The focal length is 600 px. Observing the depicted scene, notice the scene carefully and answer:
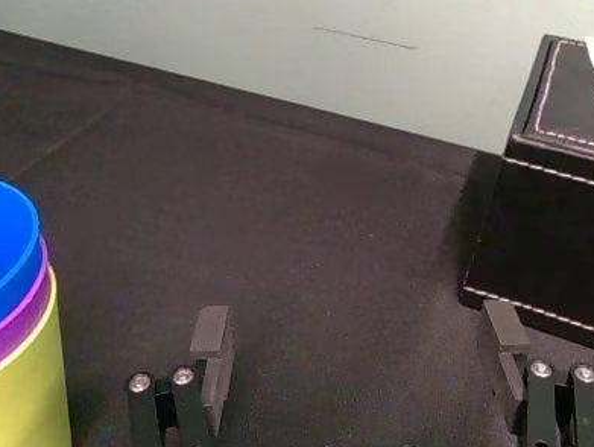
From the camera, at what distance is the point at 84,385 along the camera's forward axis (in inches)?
9.72

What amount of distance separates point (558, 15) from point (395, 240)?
0.380 metres

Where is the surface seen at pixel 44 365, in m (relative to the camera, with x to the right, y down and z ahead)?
(-0.071, 0.040, 0.173)

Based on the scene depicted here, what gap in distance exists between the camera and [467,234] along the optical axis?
1.086ft

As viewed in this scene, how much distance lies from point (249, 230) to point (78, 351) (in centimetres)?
10.8

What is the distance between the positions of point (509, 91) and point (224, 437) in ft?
1.715

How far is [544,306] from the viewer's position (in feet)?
0.883

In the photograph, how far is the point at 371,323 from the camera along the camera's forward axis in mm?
280

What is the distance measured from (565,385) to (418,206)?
20.4cm

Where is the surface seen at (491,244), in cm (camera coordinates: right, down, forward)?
(8.6, 0.9, 26.3)

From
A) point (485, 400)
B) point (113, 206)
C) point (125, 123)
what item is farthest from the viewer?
point (125, 123)

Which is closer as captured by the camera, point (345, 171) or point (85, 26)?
point (345, 171)

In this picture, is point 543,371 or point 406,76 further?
point 406,76

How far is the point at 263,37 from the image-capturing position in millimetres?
720

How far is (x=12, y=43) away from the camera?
49.3 centimetres

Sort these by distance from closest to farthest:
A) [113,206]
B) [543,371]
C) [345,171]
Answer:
[543,371] → [113,206] → [345,171]

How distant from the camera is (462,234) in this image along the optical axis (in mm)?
331

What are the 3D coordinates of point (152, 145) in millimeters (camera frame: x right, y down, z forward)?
(-92, -51, 386)

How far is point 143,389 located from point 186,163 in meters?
0.229

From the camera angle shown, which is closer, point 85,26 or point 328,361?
point 328,361

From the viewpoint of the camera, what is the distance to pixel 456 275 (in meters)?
0.306

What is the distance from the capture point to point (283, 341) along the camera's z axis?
269 millimetres

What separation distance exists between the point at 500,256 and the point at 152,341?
6.20 inches
